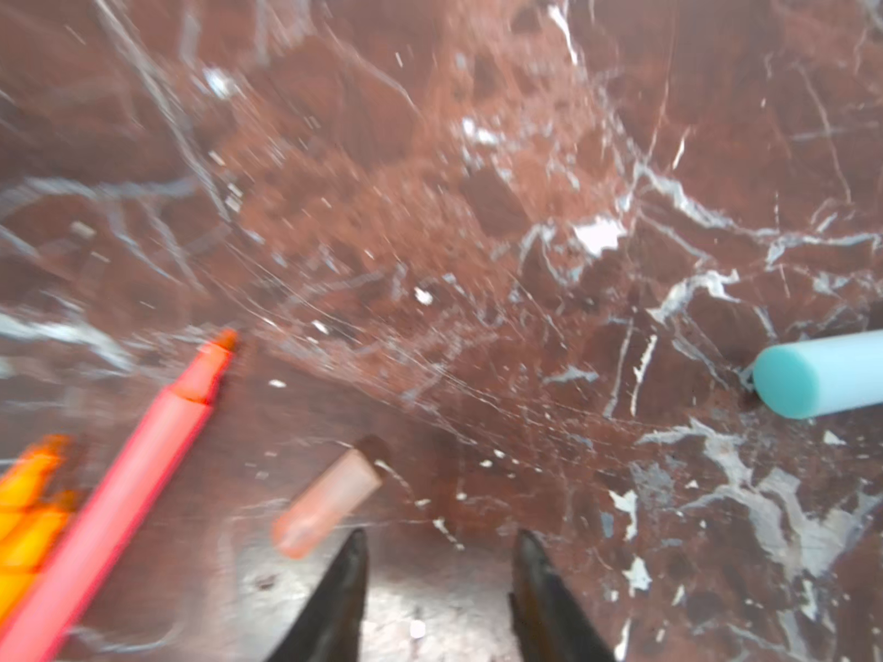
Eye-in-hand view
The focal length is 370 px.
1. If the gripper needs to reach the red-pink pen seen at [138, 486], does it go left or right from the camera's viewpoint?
left
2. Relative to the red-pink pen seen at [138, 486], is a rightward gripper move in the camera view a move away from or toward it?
away from
